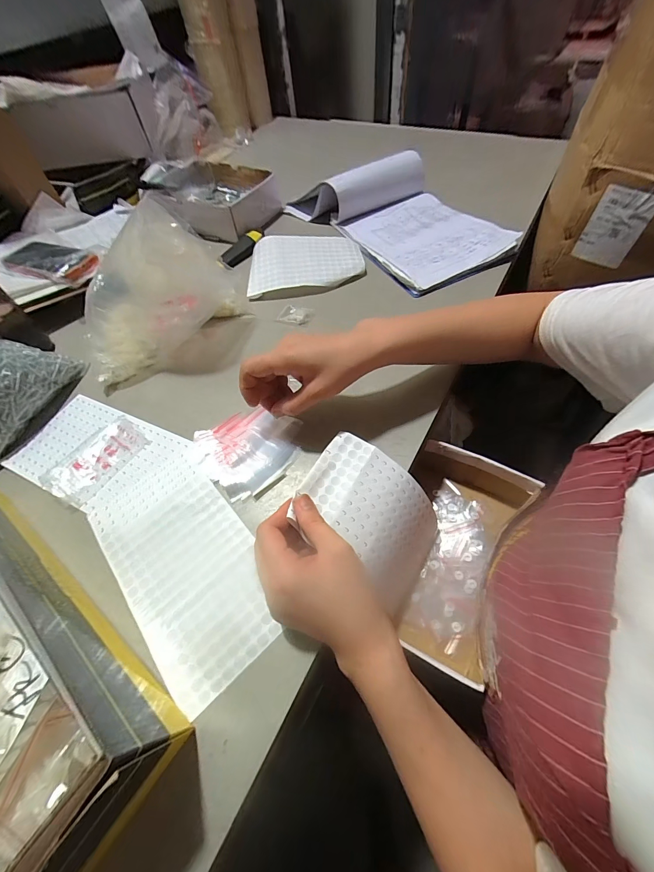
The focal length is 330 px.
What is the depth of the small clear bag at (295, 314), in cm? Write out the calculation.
Edges: (279, 313), (311, 319)
Physical span ≈ 5.0 cm
Span in pixels = √((311 − 279)² + (319 − 313)²) = 33 px
Depth = focal length × physical span ÷ span in pixels = 330 × 5.0 ÷ 33 = 50.0 cm
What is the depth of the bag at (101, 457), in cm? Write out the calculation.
Edges: (56, 497), (136, 426)
Physical span ≈ 13.1 cm
Span in pixels = √((136 − 56)² + (497 − 426)²) = 107 px
Depth = focal length × physical span ÷ span in pixels = 330 × 13.1 ÷ 107 = 40.4 cm
